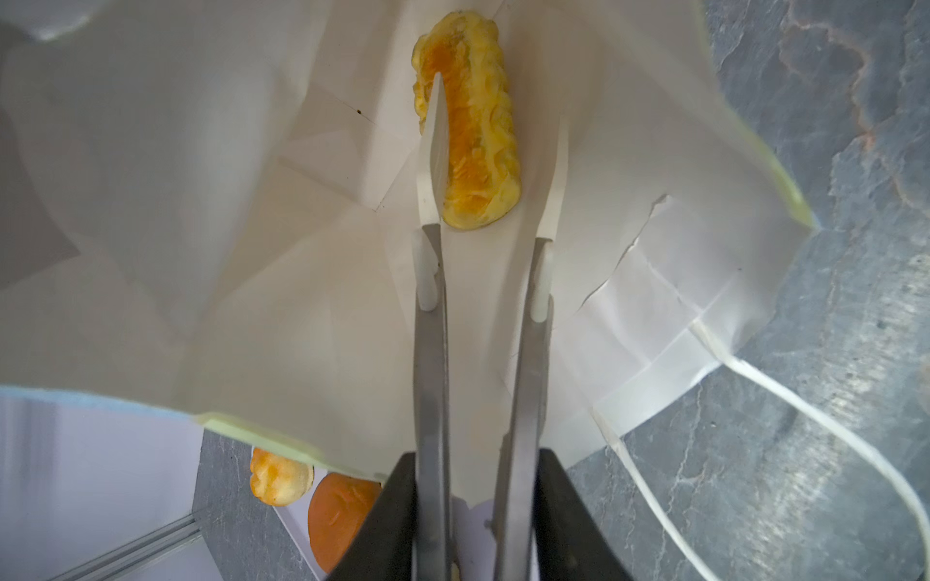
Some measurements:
Operator: Pulled directly away from the camera, would the brown round bun at (344, 495) lead the way ahead of the long ridged yellow loaf at (460, 51)?
Robot: yes
Operator: Suppose you list the objects from nearest to farthest relative to the camera. Is the brown round bun at (344, 495) listed earlier than the long ridged yellow loaf at (460, 51)?
Robot: no
